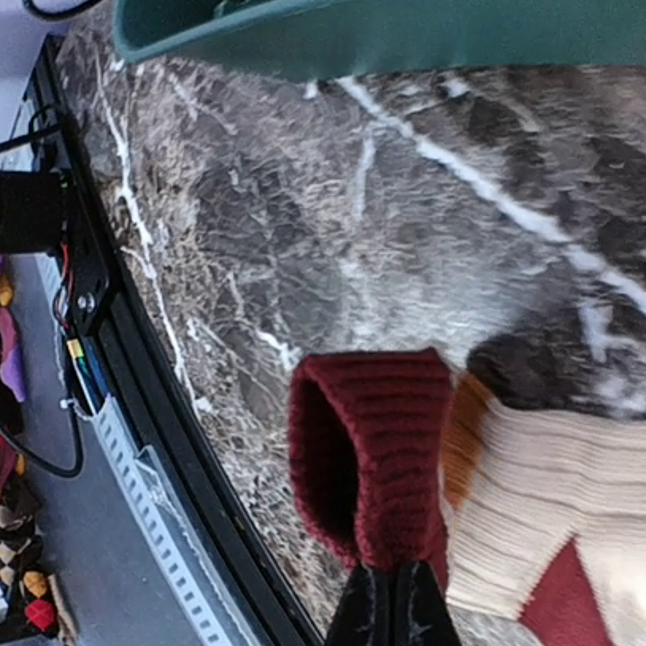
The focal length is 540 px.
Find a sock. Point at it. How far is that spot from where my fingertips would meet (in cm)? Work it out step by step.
Where the fingertips would meet: at (390, 618), depth ≈ 9.4 cm
Sock: at (365, 410), depth ≈ 9.1 cm
Forward = object depth - fingertip depth = 9.1 - 9.4 = -0.3 cm
Right of the fingertips ≈ -0.4 cm
Down from the fingertips ≈ -4.1 cm
Straight-line distance = sqrt(forward^2 + right^2 + down^2) = sqrt((-0.3)^2 + (-0.4)^2 + (-4.1)^2) = 4.1 cm
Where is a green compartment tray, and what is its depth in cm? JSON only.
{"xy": [486, 2], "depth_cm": 10.0}
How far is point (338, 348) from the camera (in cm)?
22.5
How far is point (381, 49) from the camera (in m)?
0.153
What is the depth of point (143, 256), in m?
0.307
